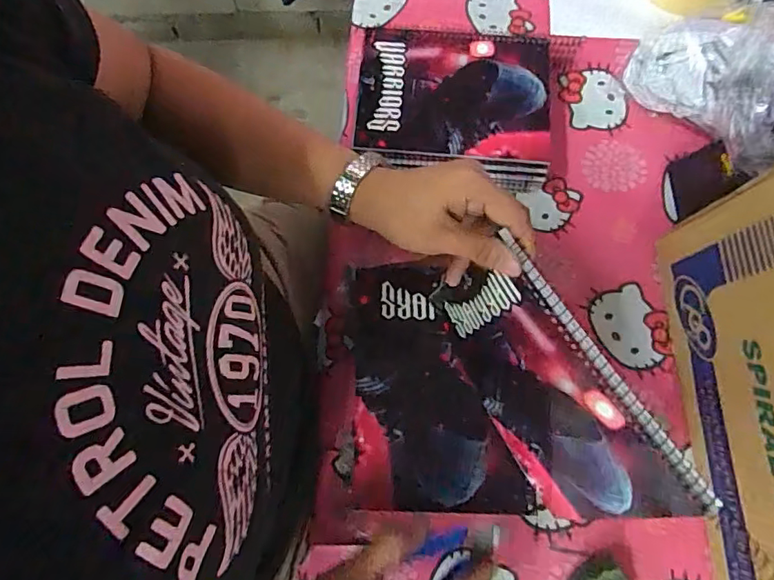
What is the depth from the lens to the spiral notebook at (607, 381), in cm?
37.9
